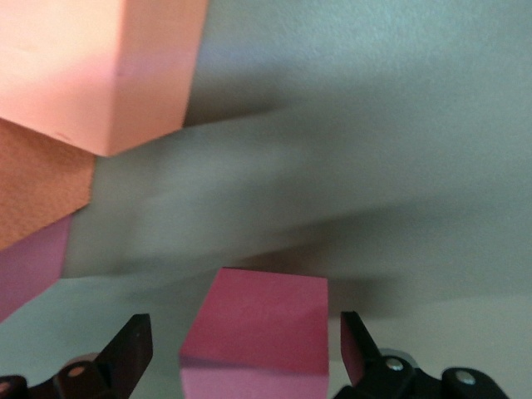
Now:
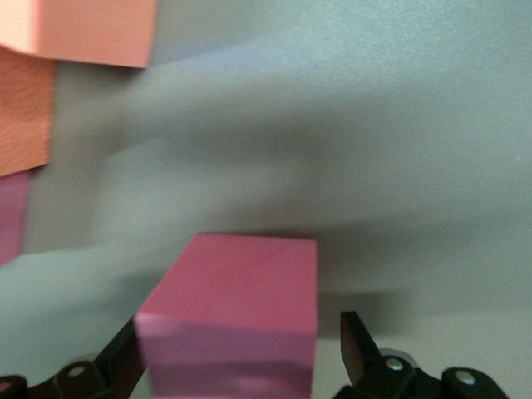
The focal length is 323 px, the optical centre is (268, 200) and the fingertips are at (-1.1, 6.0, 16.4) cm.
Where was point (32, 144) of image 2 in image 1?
[78, 189]
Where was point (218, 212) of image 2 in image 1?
[240, 246]
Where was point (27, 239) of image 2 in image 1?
[68, 266]
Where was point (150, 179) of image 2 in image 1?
[181, 218]
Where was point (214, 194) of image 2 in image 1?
[237, 232]
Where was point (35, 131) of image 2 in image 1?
[81, 179]
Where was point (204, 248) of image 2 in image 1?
[230, 285]
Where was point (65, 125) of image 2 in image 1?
[105, 171]
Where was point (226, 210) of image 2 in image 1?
[248, 245]
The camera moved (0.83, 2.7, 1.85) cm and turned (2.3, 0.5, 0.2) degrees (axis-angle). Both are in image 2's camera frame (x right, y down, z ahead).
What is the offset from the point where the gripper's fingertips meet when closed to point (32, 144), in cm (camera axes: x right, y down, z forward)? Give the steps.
Same point in image 1: (78, 189)
Lens distortion: small
Corrected for the turn = (78, 189) rotated by (-2.3, -0.5, -0.2) degrees = (74, 203)
Shift in y = 203 - 144 = 59 px
Pixels from centre = 203 - 200 = 3 px
Depth = (focal length * move down - pixels from centre * move ahead) / shift = (323 * 2.7 - 3 * 1.85) / 59 = (872.1 - 5.55) / 59 = 866.55 / 59 = 14.7 cm
Right of the camera: about -10.9 cm
Down from the camera: about -2.6 cm
Offset = (right, down, depth) - fingertips = (-10.9, -2.6, 14.7) - (-1.1, 6.0, 16.4) = (-9.8, -8.6, -1.7) cm
Between the fingers? no
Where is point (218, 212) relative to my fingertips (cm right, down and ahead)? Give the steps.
Same point in image 1: (240, 246)
Lens distortion: small
Corrected for the turn = (240, 246) rotated by (-2.3, -0.5, -0.2) degrees = (237, 259)
Shift in y = 259 - 212 = 47 px
Pixels from centre = 259 - 200 = 59 px
Depth = (focal length * move down - pixels from centre * move ahead) / shift = (323 * 2.7 - 59 * 1.85) / 47 = (872.1 - 109.15) / 47 = 762.95 / 47 = 16.2 cm
Right of the camera = (x - centre x) * depth / focal length = (218 - 268) * 16.2 / 323 = -2.5 cm
Down from the camera = (y - centre y) * depth / focal length = (212 - 200) * 16.2 / 323 = 0.6 cm
Offset = (right, down, depth) - fingertips = (-2.5, 0.6, 16.2) - (-1.1, 6.0, 16.4) = (-1.4, -5.4, -0.2) cm
Between the fingers? no
